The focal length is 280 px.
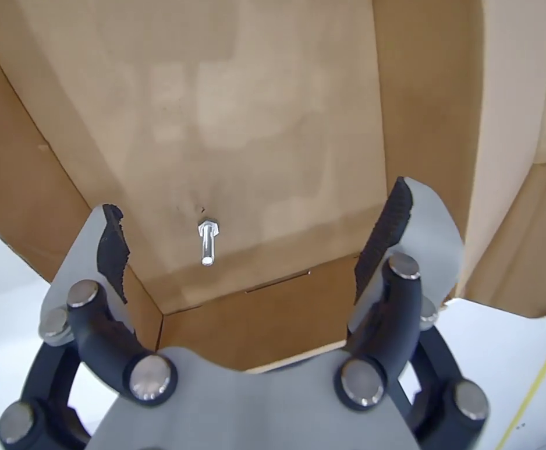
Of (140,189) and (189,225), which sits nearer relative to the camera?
(140,189)

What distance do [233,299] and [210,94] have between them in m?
0.16

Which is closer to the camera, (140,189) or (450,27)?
(450,27)

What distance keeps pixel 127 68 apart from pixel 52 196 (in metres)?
0.08

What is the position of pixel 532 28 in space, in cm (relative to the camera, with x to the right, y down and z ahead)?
(15.6, -11.5, 14.7)

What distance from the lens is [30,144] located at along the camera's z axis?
0.14 meters

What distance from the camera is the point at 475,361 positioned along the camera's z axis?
209.3 cm

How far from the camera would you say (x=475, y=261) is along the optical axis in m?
0.20

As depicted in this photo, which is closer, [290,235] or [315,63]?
[315,63]

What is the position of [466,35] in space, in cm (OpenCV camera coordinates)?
(8.1, -7.8, 10.7)

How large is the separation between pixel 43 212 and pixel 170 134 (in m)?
0.08

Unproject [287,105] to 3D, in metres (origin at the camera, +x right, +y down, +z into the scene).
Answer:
(0.007, -0.073, 0.166)

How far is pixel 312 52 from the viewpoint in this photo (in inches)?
5.96

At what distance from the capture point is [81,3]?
118 millimetres

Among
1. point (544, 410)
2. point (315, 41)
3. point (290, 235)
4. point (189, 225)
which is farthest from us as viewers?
point (544, 410)

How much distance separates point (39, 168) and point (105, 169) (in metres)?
0.03

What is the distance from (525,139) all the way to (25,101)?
345 millimetres

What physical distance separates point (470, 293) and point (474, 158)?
103mm

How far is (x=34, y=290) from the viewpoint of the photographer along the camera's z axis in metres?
0.21

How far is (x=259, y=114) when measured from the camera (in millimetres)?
166

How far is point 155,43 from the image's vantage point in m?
0.13

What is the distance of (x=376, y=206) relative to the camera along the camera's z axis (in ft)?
0.72

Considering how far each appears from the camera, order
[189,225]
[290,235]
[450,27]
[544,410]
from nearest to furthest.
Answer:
[450,27] → [189,225] → [290,235] → [544,410]
